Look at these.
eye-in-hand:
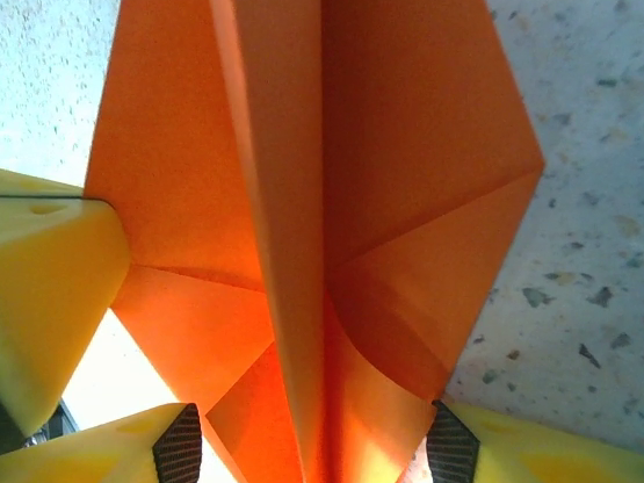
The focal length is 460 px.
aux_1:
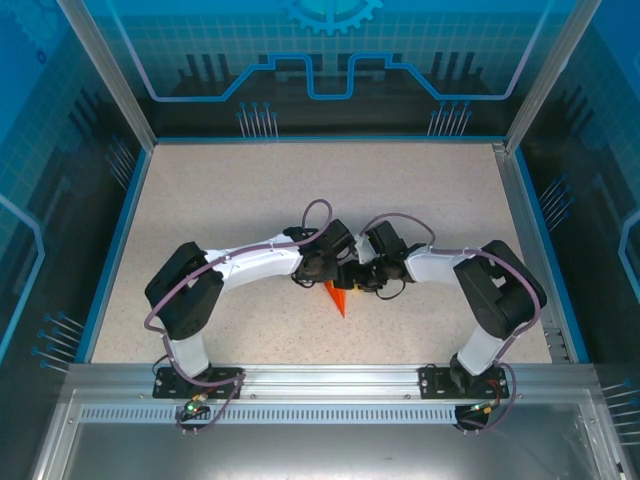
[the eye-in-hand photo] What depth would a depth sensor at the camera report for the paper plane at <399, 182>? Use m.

0.089 m

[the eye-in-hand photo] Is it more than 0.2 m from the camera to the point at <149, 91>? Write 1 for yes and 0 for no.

0

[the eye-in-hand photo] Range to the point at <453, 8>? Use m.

0.078 m

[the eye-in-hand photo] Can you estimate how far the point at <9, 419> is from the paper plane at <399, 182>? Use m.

0.077 m

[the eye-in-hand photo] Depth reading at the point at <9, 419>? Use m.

0.068 m

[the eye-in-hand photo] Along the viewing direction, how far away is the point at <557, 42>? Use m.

0.070 m

